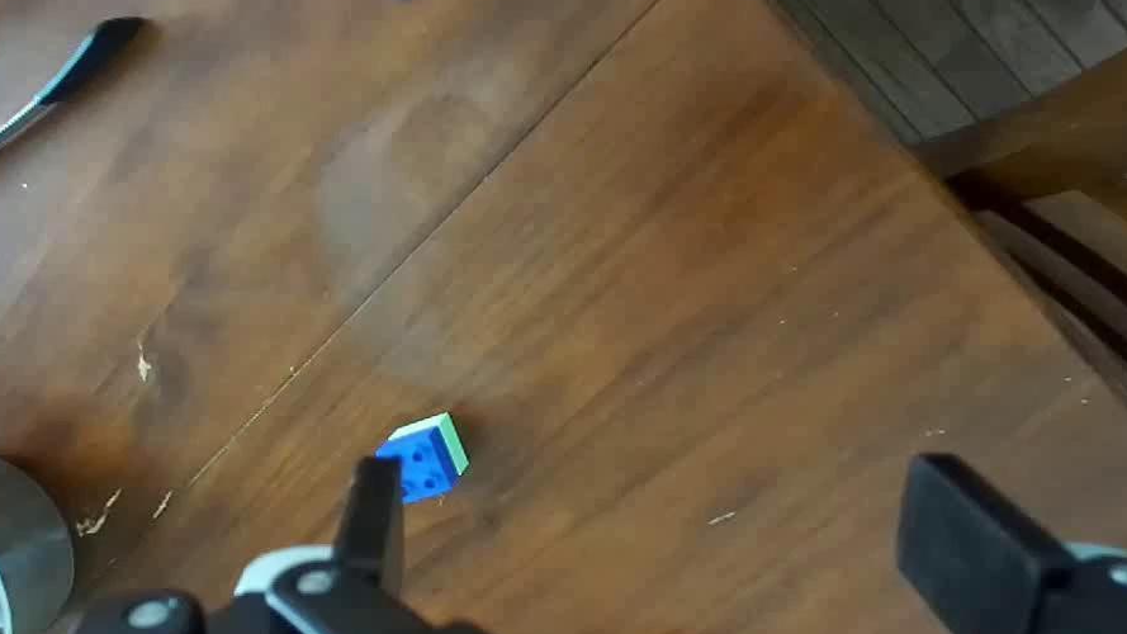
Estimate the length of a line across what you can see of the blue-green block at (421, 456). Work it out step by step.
Real span ≈ 4.1 cm
Opposite edges: (410, 425), (437, 497)
Span in pixels = √((437 - 410)² + (497 - 425)²) = 77 px
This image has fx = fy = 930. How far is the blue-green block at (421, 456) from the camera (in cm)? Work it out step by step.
Distance from the camera = focal length × real span / span in pixels = 930 × 4.1 / 77 = 49.5 cm
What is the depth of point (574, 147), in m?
0.468
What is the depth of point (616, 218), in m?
0.472
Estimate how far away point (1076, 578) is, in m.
0.116
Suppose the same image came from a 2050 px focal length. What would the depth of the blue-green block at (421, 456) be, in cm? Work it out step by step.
Distance from the camera = focal length × real span / span in pixels = 2050 × 4.1 / 77 = 109.2 cm
